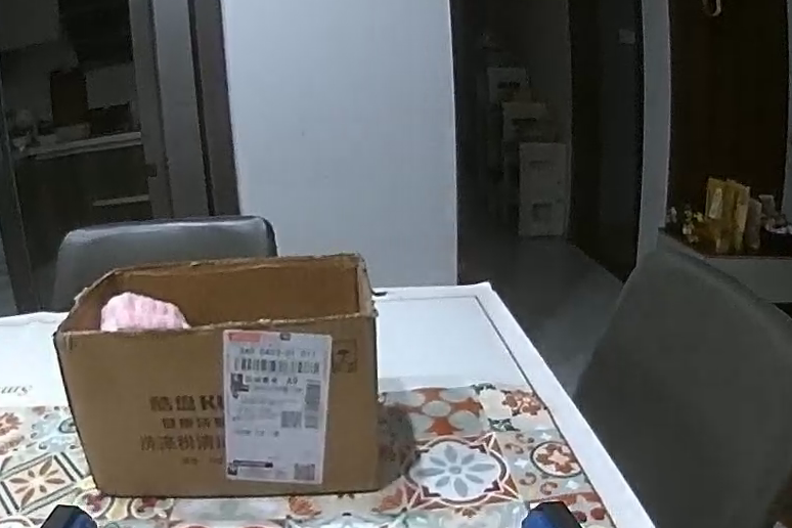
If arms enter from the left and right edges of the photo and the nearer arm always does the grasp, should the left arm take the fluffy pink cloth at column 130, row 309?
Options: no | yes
yes
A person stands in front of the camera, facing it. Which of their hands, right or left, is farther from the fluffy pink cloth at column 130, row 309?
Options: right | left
left
